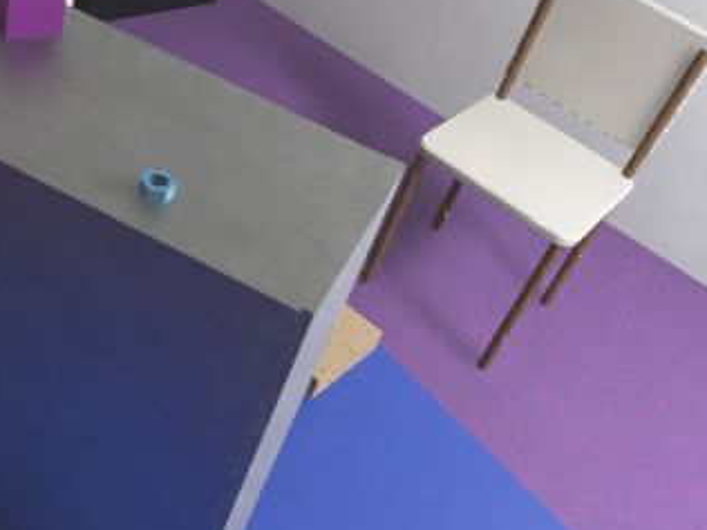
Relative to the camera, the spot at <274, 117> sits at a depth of 2 ft.
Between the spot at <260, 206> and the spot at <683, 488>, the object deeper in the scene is the spot at <683, 488>.
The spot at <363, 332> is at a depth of 4 ft.
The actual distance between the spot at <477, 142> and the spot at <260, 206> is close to 6 ft.
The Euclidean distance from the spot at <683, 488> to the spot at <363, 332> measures 5 ft.
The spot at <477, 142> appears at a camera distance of 8 ft.
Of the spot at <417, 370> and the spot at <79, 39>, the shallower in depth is the spot at <79, 39>.
